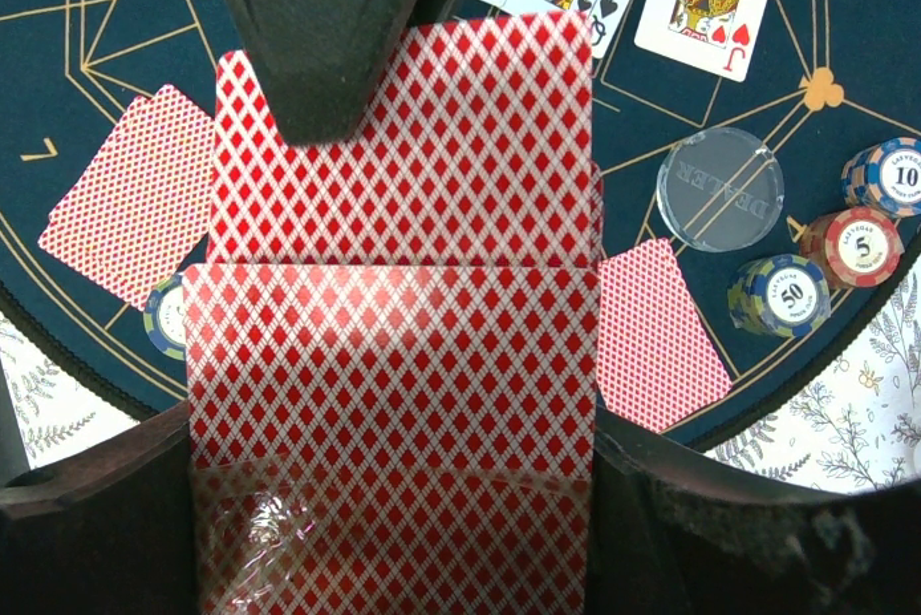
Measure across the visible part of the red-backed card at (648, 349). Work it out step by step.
Physical size ≈ 9.0 cm
Opposite edges: (608, 259), (680, 419)
Apparent size = √((680 - 608)² + (419 - 259)²) = 175 px
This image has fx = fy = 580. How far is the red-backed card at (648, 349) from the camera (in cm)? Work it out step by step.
Distance = focal length · physical size / apparent size = 580 · 9.0 / 175 = 29.8 cm
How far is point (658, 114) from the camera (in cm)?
29.7
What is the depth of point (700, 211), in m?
0.290
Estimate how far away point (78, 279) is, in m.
0.275
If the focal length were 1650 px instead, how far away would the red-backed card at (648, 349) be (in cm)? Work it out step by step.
Distance = focal length · physical size / apparent size = 1650 · 9.0 / 175 = 84.9 cm
